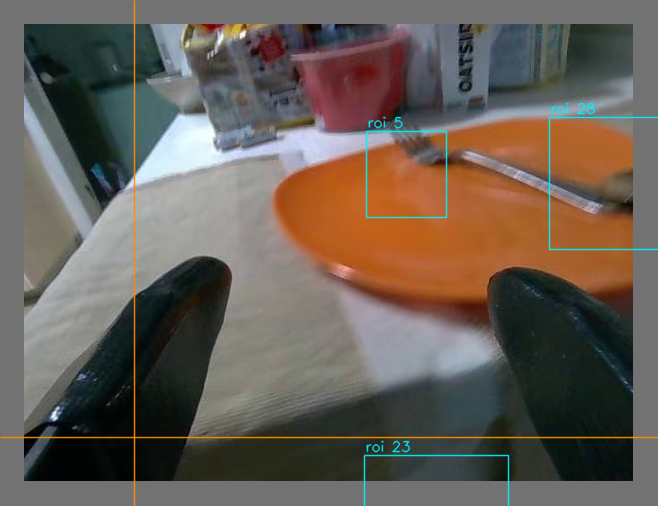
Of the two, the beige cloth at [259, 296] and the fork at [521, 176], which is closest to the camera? The beige cloth.
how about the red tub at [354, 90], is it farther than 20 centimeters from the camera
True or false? True.
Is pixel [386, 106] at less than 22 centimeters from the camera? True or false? False.
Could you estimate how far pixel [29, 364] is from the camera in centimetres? 20.0 centimeters.
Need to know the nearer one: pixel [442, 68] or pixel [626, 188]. Pixel [626, 188].
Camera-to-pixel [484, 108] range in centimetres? 43.7 centimeters.
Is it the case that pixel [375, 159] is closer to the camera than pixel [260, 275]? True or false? False.
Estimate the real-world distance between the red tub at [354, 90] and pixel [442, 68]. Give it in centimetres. 9.1 centimeters.
